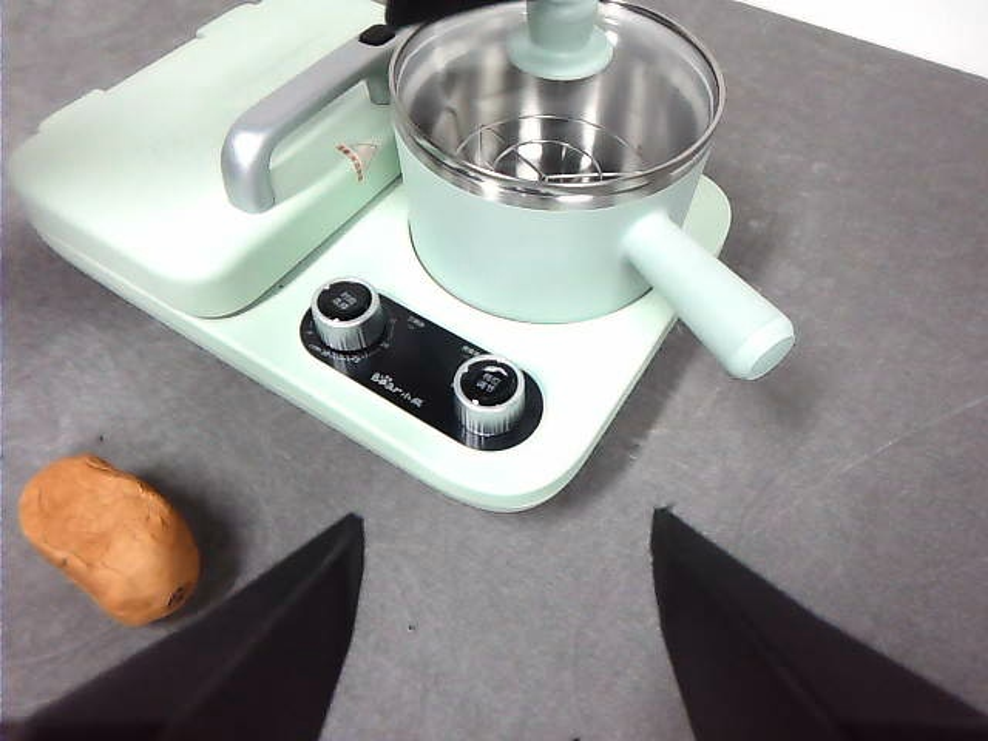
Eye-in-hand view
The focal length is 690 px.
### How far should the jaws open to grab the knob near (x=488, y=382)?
Best guess: 3 cm.

